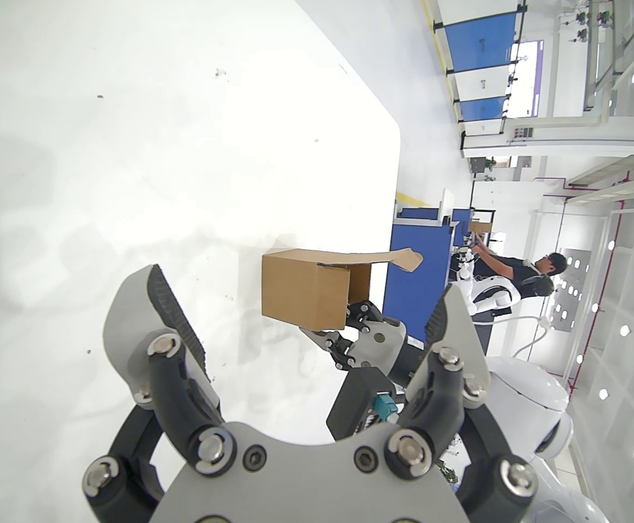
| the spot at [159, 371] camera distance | 7.1 cm. |
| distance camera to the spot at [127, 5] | 17.0 cm. |
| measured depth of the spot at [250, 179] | 29.2 cm. |
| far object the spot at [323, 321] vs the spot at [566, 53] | The spot at [566, 53]. |
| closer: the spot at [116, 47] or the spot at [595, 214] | The spot at [116, 47]. |
